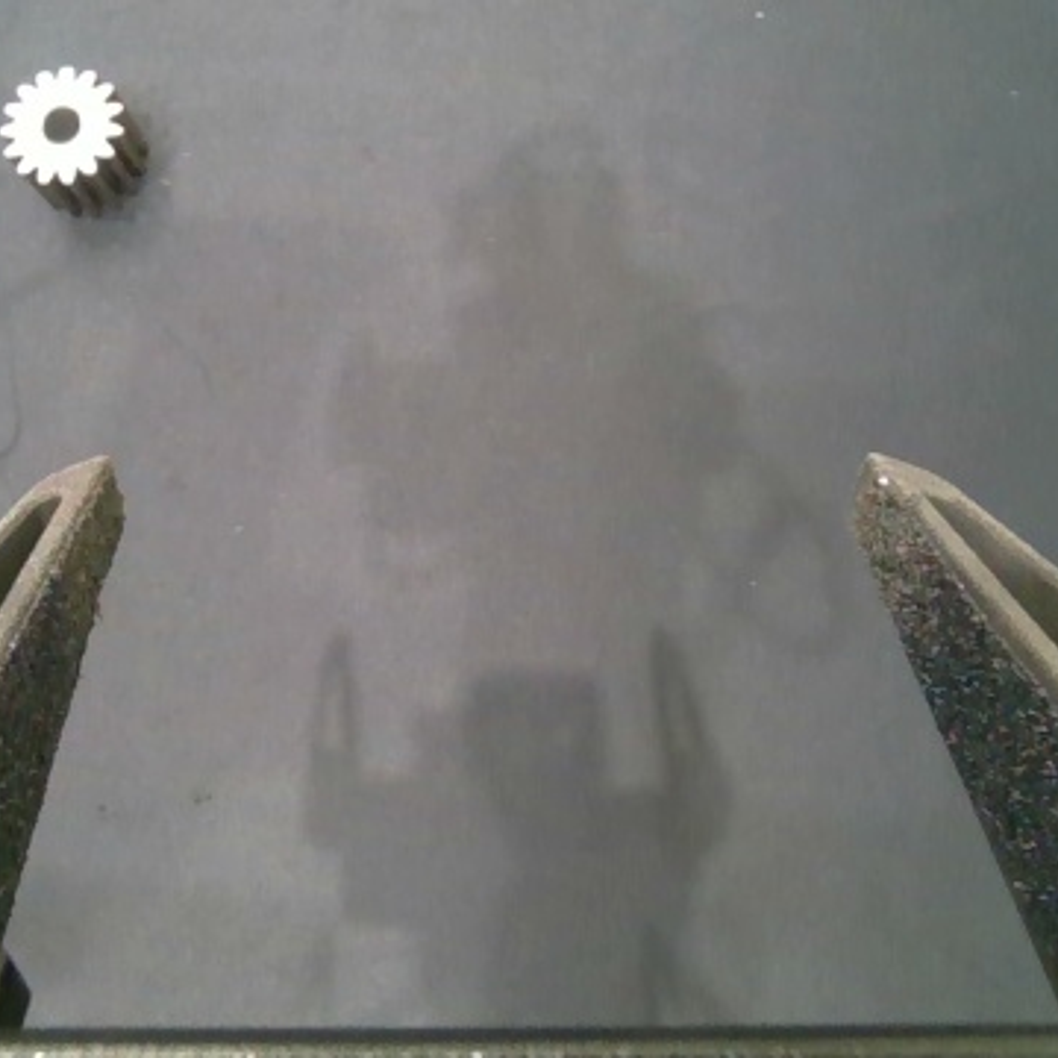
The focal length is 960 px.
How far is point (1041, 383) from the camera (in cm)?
30.3
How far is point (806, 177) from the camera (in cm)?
31.8
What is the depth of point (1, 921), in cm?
8.9
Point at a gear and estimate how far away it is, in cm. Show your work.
Position in the image: (74, 142)
Endpoints: (22, 175), (124, 111)
Size in the image = sqrt((124 - 22)^2 + (175 - 111)^2) = 120 px
Actual size: about 4.0 cm
Depth = focal length * actual size / size in the image = 960 * 4.0 / 120 = 32.0 cm
